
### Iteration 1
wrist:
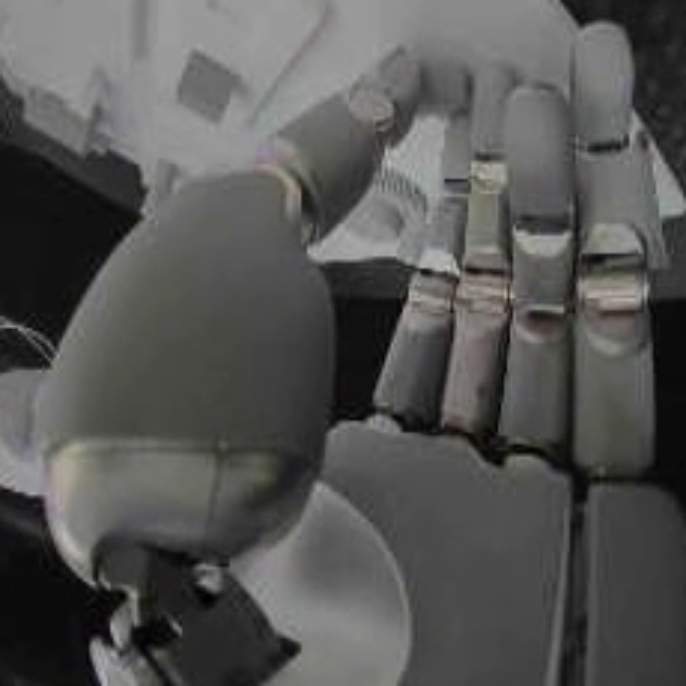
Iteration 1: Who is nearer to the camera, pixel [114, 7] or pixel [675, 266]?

Should be pixel [114, 7].


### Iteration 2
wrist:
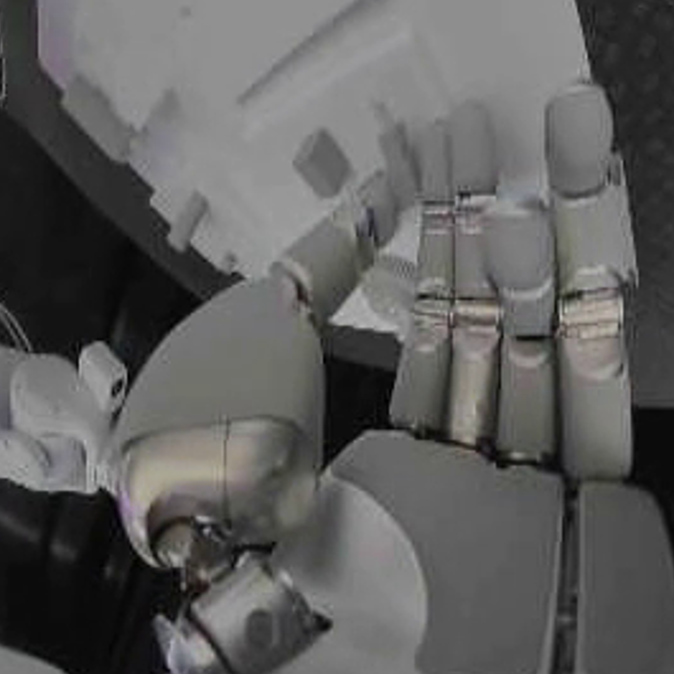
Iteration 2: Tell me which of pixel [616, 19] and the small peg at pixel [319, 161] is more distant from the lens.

The farther one is the small peg at pixel [319, 161].

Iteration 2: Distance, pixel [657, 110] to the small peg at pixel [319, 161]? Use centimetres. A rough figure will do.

Close to 13 centimetres.

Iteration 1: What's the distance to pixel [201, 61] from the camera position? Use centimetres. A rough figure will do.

The depth is 13 centimetres.

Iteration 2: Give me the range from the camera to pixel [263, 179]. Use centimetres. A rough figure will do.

The camera is 20 centimetres from pixel [263, 179].

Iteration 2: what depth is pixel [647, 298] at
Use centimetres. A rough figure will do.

14 centimetres, roughly.

